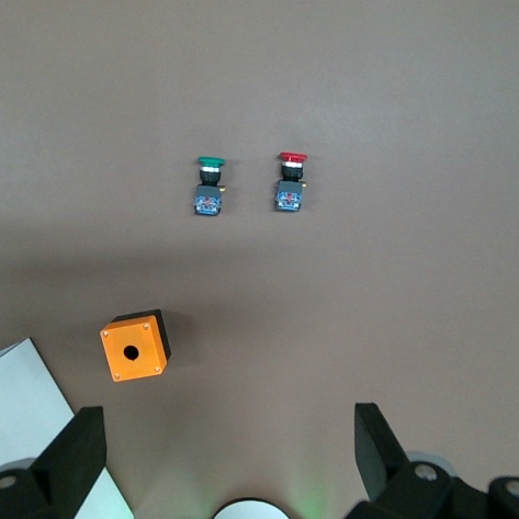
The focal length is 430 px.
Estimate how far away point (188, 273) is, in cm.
63.0
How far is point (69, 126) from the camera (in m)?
0.593
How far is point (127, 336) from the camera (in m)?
0.586
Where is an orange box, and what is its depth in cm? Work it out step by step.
Pixel: (135, 340)
Opposite edges: (106, 353), (166, 338)
Size in pixels = √((166 − 106)² + (353 − 338)²) = 62 px
Real size ≈ 8.6 cm
Distance = focal length × real size / size in pixels = 430 × 8.6 / 62 = 59.6 cm
